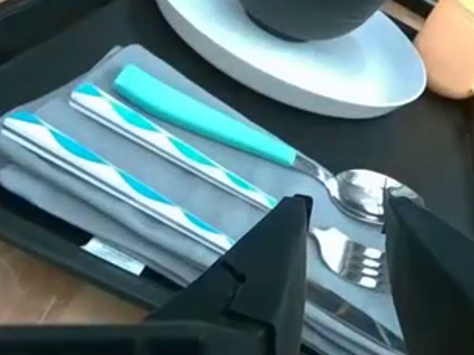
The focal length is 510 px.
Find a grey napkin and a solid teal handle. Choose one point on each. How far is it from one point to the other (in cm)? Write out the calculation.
Grey napkin: pixel (167, 251), depth: about 23.3 cm
Solid teal handle: pixel (158, 98), depth: about 29.4 cm
Difference across the image: about 7.8 cm
Depth difference = 29.4 - 23.3 = 6.1 cm
Distance = sqrt(difference across the image^2 + depth difference^2) = sqrt(7.8^2 + 6.1^2) = 9.9 cm
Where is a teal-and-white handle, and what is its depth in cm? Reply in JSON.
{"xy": [91, 100], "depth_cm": 27.1}
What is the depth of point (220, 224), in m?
0.26
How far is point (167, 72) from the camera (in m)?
0.32
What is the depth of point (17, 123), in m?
0.23
